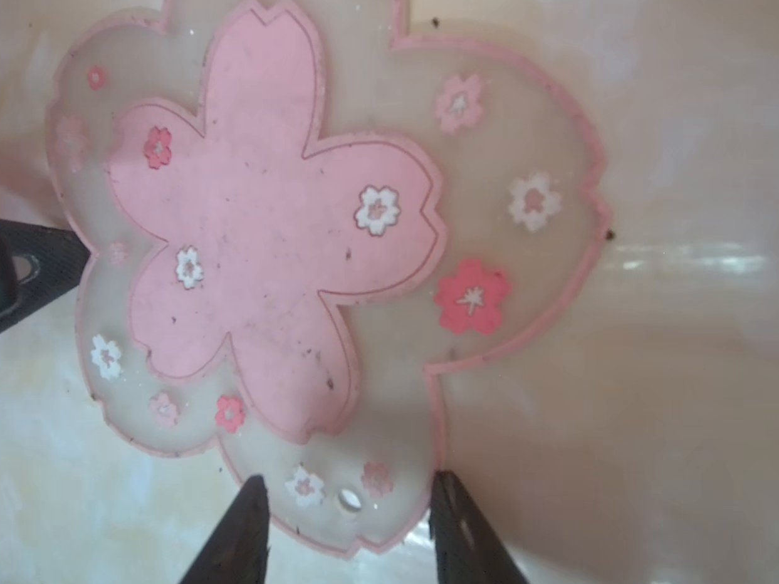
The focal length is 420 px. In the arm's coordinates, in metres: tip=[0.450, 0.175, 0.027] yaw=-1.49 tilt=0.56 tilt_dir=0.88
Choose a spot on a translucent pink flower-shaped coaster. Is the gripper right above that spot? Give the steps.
Translucent pink flower-shaped coaster: at (314, 173)
Spot straight below the gripper: (362, 470)
Error right in the picture ≈ -0.012 m
Error up in the picture ≈ 0.068 m
Picture right, in the arm's axes = (cos(yaw), sin(yaw)) = (cos(-1.49), sin(-1.49)) = (0.081, -0.997)
Picture up, in the arm's axes = (-sin(yaw), cos(yaw)) = (0.997, 0.081)
Move = error right * picture right + error up * picture up = -0.012 * (0.081, -0.997) + 0.068 * (0.997, 0.081) = (0.067, 0.017) m
Goal = tip + move = (0.450, 0.175) + (0.067, 0.017) = (0.517, 0.192) m
Distance to move = sqrt(0.067^2 + 0.017^2) = 0.069 m
Lined up (within 0.02 m)? 0.069 >= 0.02, so no
